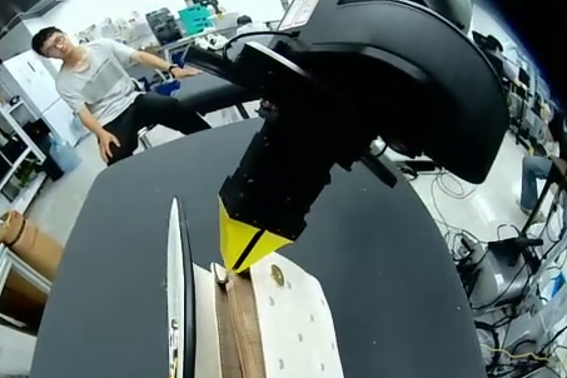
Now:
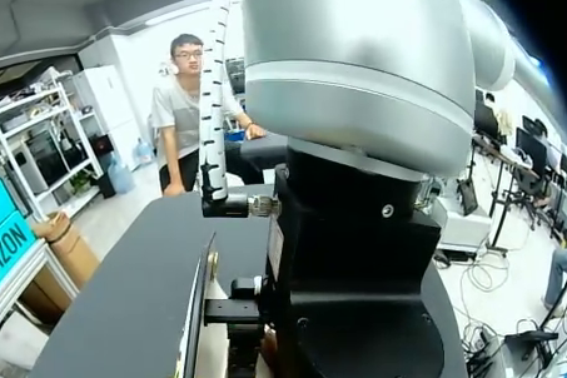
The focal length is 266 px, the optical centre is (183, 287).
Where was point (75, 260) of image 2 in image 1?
[39, 254]
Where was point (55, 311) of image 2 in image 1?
[35, 307]
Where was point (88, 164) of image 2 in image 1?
[28, 153]
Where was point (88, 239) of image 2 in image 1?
[46, 228]
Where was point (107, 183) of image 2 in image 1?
[52, 165]
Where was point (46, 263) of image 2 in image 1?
[12, 266]
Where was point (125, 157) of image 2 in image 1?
[64, 134]
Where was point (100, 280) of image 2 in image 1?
[69, 270]
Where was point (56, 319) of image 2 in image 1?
[38, 318]
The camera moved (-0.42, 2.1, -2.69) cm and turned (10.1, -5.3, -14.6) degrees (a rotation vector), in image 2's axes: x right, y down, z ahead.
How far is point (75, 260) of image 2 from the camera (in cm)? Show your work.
In image 1: (39, 254)
Lens distortion: too large to triangulate
Depth ≈ 104.3 cm
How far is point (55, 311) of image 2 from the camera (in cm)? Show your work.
In image 1: (35, 307)
Lens distortion: too large to triangulate
Depth ≈ 147.5 cm
